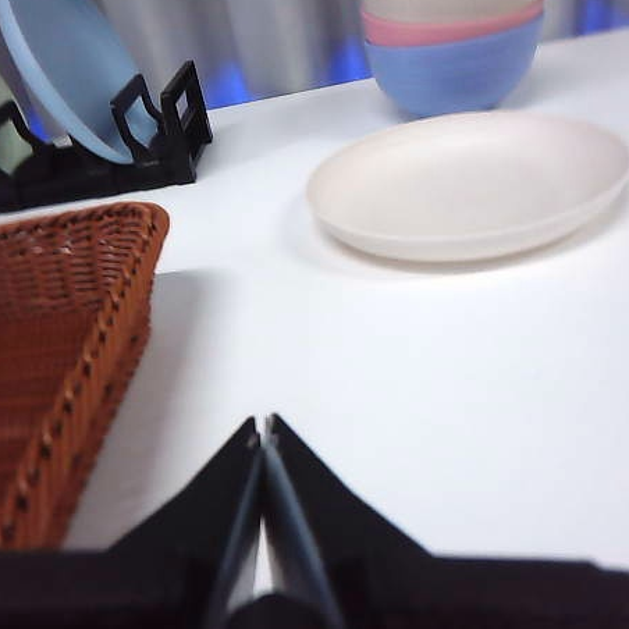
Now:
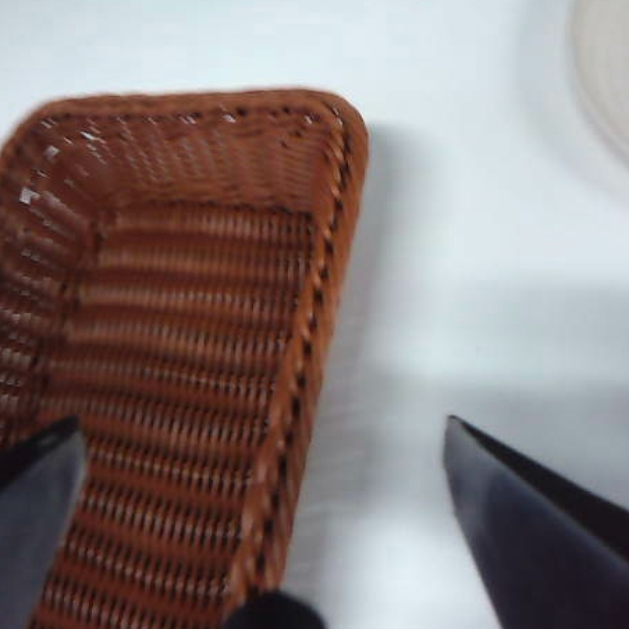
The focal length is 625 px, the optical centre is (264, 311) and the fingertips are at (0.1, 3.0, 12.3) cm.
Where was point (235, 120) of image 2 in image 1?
[69, 229]
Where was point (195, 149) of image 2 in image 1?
[33, 262]
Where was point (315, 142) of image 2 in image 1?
[129, 235]
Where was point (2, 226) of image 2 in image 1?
out of view
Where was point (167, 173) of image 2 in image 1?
[5, 291]
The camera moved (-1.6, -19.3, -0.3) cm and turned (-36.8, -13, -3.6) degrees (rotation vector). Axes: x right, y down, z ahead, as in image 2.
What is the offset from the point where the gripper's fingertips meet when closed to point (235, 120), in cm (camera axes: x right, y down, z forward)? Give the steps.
Match in image 1: (69, 229)
Lens distortion: small
Corrected for the turn = (69, 229) rotated by (36.8, 13, 3.6) degrees = (201, -292)
Shift in y = -292 - 120 = -412 px
Pixels from centre = -292 - 311 = -603 px
Depth = (focal length * move down - pixels from centre * move ahead) / shift = (625 * (-19.3) - (-603) * (-0.3)) / (-412) = (-12062.5 - 180.9) / (-412) = -12243.4 / (-412) = 29.7 cm
Right of the camera = (x - centre x) * depth / focal length = (235 - 264) * 29.7 / 625 = -1.4 cm
Down from the camera = (y - centre y) * depth / focal length = (120 - 311) * 29.7 / 625 = -9.1 cm
From the fingertips = (right, down, depth) - fingertips = (-1.4, -9.1, 29.7) - (0.1, 3.0, 12.3) = (-1.5, -12.1, 17.4) cm
Between the fingers? no
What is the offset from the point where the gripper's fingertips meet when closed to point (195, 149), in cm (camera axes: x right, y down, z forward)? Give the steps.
Match in image 1: (33, 262)
Lens distortion: small
Corrected for the turn = (33, 262) rotated by (36.8, 13, 3.6) degrees = (161, -233)
Shift in y = -233 - 149 = -382 px
Pixels from centre = -233 - 311 = -544 px
Depth = (focal length * move down - pixels from centre * move ahead) / shift = (625 * (-19.3) - (-544) * (-0.3)) / (-382) = (-12062.5 - 163.2) / (-382) = -12225.7 / (-382) = 32.0 cm
Right of the camera = (x - centre x) * depth / focal length = (195 - 264) * 32.0 / 625 = -3.5 cm
Down from the camera = (y - centre y) * depth / focal length = (149 - 311) * 32.0 / 625 = -8.3 cm
From the fingertips = (right, down, depth) - fingertips = (-3.5, -8.3, 32.0) - (0.1, 3.0, 12.3) = (-3.6, -11.3, 19.7) cm
Between the fingers? no
